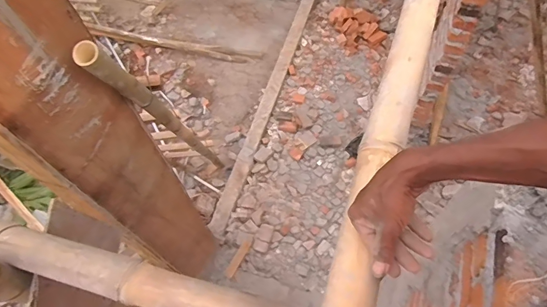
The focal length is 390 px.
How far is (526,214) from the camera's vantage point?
622 mm

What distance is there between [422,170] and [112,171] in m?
1.010

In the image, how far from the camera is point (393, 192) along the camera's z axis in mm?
445

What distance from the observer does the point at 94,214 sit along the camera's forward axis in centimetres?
116.7

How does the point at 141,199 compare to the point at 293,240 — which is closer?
the point at 141,199

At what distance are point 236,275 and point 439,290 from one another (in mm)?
1797

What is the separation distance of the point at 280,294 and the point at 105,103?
5.712ft

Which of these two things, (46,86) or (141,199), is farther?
(141,199)

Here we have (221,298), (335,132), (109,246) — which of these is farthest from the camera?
(335,132)

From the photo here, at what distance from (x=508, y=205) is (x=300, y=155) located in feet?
7.342

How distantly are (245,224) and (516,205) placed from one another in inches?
82.55

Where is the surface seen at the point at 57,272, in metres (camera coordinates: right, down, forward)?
(-0.328, 0.181, 0.579)

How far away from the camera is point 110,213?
1255mm

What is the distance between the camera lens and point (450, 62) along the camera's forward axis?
1638mm

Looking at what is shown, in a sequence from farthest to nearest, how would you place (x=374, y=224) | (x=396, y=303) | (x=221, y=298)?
(x=396, y=303)
(x=221, y=298)
(x=374, y=224)

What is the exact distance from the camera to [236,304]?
53.3cm

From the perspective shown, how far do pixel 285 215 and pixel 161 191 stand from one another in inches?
49.49

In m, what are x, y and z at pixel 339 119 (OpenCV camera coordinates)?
(0.493, -0.251, 2.907)

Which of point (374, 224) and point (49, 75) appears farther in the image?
point (49, 75)

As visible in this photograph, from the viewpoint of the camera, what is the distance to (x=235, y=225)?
2.598 m

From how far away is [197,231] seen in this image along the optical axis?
6.634ft

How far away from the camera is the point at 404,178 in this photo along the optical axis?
0.437 meters

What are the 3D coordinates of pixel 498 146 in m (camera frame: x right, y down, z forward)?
(0.216, -0.007, 0.381)
